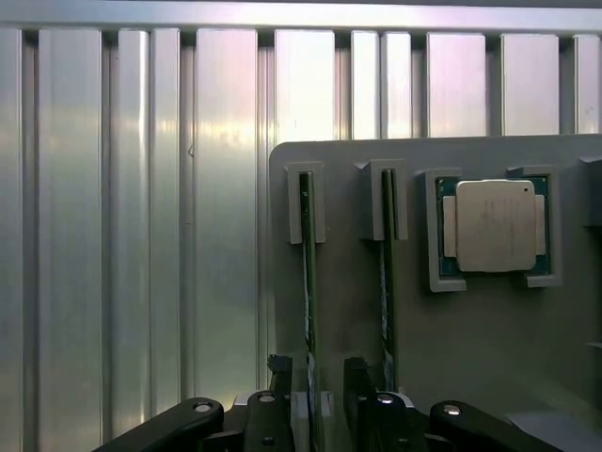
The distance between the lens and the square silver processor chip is 17.2 centimeters.
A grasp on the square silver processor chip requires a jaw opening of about 3.8 centimeters.
